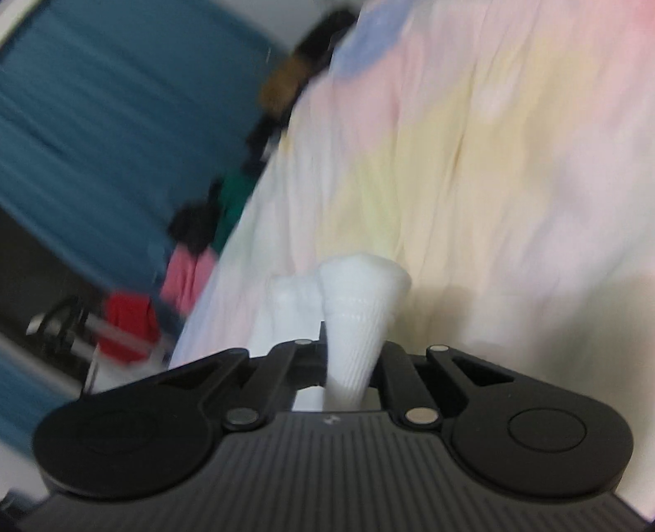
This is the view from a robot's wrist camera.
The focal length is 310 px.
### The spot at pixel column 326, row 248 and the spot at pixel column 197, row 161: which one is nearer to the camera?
The spot at pixel column 326, row 248.

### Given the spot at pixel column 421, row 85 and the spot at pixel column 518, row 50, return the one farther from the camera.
The spot at pixel column 421, row 85.

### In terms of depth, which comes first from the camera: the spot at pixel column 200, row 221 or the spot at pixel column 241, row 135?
The spot at pixel column 200, row 221.

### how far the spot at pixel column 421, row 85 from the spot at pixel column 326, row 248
Approximately 8.1 in.

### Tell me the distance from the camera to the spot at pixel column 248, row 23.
Approximately 54.4 in.

